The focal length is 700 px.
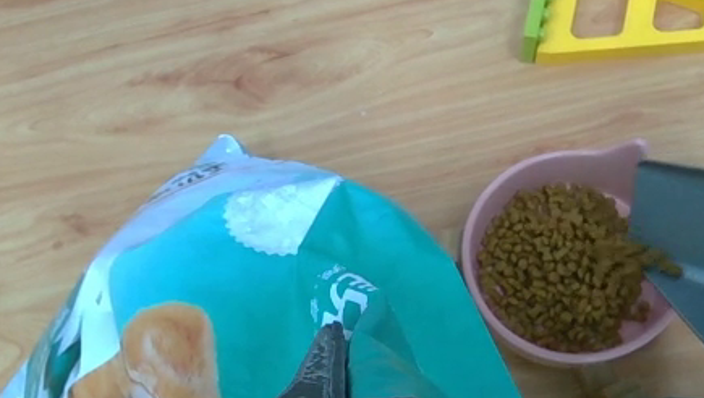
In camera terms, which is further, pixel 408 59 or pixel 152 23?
pixel 152 23

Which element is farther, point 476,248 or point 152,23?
point 152,23

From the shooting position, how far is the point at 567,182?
43.6cm

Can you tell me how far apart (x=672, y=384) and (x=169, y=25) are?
0.448 meters

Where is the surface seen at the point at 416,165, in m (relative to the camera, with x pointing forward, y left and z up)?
(0.488, -0.045, 0.022)

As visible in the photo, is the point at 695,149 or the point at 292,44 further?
the point at 292,44

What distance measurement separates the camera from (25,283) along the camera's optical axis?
499 mm

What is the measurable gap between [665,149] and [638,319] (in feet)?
0.435

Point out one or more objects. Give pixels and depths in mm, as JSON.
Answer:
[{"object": "pink bowl", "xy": [500, 201], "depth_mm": 431}, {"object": "yellow triangular toy", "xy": [628, 0], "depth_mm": 510}]

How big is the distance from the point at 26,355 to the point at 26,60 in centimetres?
24.5

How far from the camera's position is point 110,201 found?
51.5 centimetres

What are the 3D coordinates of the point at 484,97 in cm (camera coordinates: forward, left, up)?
(50.0, -9.3, 7.0)

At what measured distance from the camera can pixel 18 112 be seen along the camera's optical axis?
0.558 metres

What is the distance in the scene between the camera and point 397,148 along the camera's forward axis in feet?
1.625

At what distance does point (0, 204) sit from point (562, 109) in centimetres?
41.7

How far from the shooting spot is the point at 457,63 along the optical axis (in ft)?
1.687

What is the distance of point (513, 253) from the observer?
420 millimetres

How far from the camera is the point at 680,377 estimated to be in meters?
0.407
